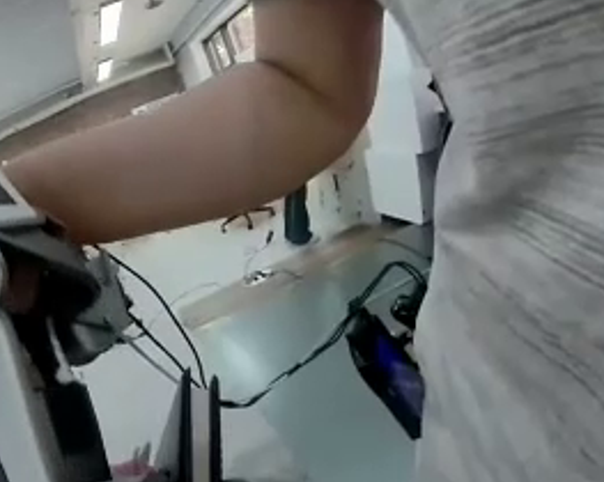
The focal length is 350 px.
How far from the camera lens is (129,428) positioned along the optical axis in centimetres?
44.0

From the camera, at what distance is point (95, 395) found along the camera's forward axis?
1.682 ft

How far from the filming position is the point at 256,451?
0.40 meters

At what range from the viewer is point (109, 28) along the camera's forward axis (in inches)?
120.98

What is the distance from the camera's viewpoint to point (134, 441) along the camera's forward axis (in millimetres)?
417

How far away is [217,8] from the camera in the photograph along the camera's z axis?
14.737 feet

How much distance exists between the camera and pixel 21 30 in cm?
258.4

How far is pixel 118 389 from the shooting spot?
0.53 metres
